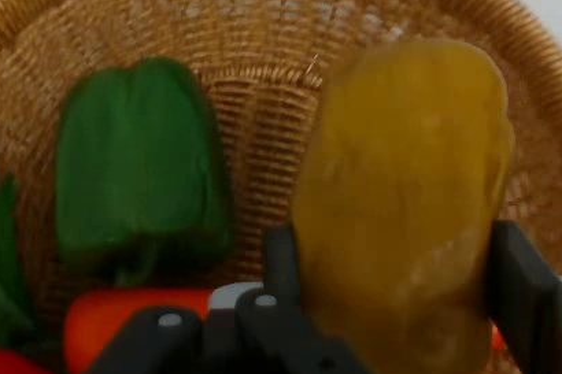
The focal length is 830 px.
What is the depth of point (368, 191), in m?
0.18
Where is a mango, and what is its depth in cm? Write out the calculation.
Pixel: (407, 188)
Edges: (292, 202), (490, 224)
Size in the image = sqrt((490 - 292)^2 + (224 - 202)^2) = 199 px
Actual size ≈ 4.4 cm
Distance = focal length * actual size / size in the image = 830 * 4.4 / 199 = 18.4 cm
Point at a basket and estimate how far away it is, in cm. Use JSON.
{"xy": [558, 119], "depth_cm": 30.1}
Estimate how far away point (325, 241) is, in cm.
18.1
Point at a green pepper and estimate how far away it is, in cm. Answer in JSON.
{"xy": [140, 174], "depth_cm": 30.9}
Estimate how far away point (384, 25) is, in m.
0.36
